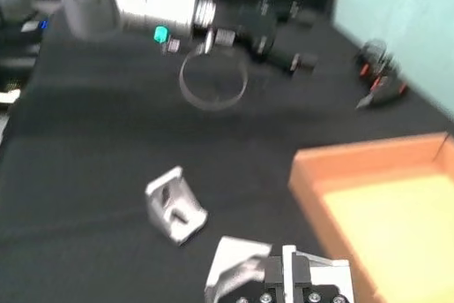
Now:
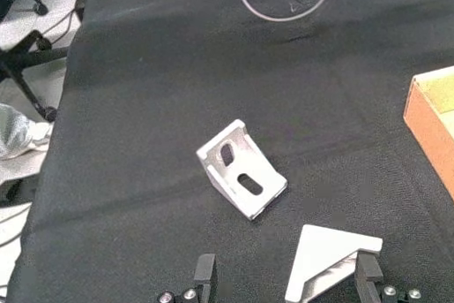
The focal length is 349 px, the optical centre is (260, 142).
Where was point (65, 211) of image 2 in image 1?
[12, 233]
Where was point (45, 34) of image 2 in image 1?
out of view
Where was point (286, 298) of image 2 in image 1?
[210, 280]
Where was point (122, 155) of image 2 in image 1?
[69, 192]
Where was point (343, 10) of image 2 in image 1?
[253, 106]
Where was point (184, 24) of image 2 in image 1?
[128, 98]
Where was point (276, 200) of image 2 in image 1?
[197, 233]
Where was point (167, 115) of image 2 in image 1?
[111, 165]
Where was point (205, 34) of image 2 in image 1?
[146, 108]
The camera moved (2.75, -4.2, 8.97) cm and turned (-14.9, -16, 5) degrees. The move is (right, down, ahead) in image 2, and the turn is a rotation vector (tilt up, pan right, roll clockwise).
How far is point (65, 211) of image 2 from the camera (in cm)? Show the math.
Same point in image 1: (12, 233)
Lens distortion: small
With the camera's turn undone = (12, 233) rotated by (14.9, 16, -5) degrees = (146, 148)
Disparity in x = 146 - 65 = 81 px
Pixels from centre = 146 - 260 = -114 px
Depth = (focal length × move right - pixels from centre × move ahead) / disparity = (349 × 2.75 - (-114) × 8.97) / 81 = (959.75 - (-1022.58)) / 81 = 1982.33 / 81 = 24.5 cm
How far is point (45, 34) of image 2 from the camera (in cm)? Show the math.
Same point in image 1: out of view, so can't triangulate
Depth by eye ≈ 186.2 cm
